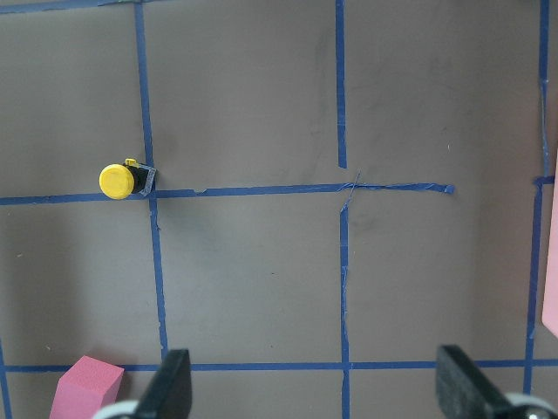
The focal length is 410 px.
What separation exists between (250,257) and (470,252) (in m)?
0.277

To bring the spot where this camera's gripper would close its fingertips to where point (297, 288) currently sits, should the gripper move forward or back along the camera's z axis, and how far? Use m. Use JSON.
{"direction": "forward", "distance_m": 0.365}

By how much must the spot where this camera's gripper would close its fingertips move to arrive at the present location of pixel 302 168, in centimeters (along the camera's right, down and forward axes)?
(1.6, -11.1, 34.3)

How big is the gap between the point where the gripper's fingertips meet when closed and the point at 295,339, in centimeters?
39.1

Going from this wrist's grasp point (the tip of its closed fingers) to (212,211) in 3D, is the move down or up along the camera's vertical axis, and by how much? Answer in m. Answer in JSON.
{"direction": "up", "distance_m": 0.057}

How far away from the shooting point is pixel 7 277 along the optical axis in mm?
546

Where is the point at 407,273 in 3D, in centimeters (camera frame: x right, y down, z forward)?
(16.2, 8.0, 51.5)

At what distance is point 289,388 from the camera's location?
0.546 meters

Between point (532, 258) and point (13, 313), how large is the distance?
2.255 feet

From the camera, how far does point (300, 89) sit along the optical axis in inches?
19.30

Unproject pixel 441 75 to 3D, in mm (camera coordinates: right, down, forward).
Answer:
(191, -160, 479)

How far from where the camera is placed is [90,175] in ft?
1.706

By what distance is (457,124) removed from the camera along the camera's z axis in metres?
0.486

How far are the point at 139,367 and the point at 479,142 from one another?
1.734 ft

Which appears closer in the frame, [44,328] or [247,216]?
[247,216]

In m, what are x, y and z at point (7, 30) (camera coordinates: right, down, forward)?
(-0.339, -0.225, 0.499)

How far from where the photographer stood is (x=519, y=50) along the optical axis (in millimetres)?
470

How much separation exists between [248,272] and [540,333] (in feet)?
1.255

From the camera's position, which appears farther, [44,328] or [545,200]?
[44,328]

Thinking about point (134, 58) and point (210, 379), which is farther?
point (210, 379)

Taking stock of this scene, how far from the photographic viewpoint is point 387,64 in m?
0.481

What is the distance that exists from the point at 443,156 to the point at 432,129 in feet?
0.117

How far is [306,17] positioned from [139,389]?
1.745ft

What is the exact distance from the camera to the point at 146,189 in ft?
1.656

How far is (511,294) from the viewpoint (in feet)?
1.677
